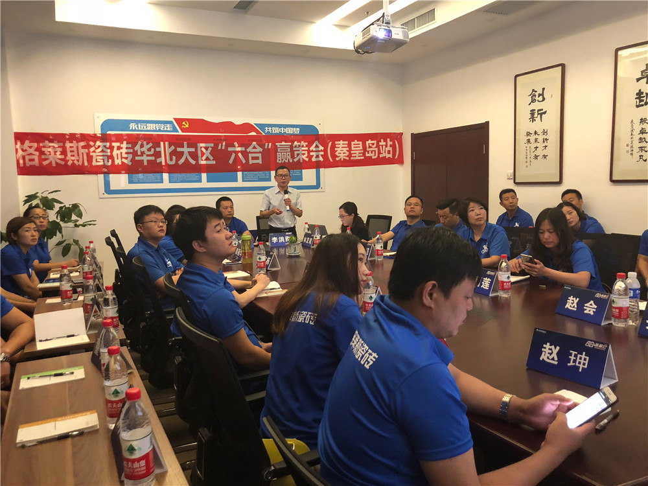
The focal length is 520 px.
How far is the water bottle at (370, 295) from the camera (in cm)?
247.4
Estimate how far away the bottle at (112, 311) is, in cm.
237.5
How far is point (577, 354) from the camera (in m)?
1.682
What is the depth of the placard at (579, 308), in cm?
241.7
